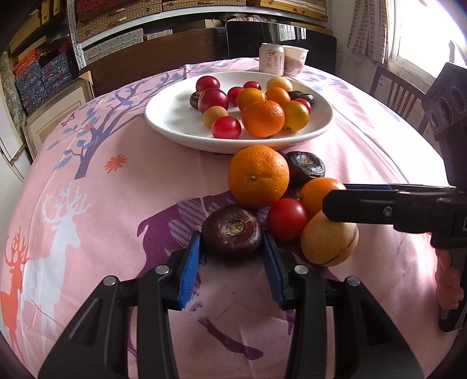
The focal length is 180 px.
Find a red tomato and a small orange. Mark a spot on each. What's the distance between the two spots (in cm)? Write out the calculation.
Red tomato: at (287, 219), depth ≈ 11.3 cm
Small orange: at (258, 171), depth ≈ 11.8 cm
Offset across the image ≈ 3.6 cm
Depth offset = 11.8 - 11.3 = 0.5 cm
Distance = √(offset across the image² + depth offset²) = √(3.6² + 0.5²) = 3.6 cm
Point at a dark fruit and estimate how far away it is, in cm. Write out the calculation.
Position in the image: (231, 233)
Opposite edges: (201, 232), (261, 232)
Apparent size = 261 - 201 = 60 px
Real size ≈ 3.9 cm
Distance = focal length × real size / apparent size = 180 × 3.9 / 60 = 11.7 cm
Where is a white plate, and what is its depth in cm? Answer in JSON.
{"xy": [169, 113], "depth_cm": 22.7}
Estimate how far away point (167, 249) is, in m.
0.12
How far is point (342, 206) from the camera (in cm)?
8.6
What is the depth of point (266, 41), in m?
0.83
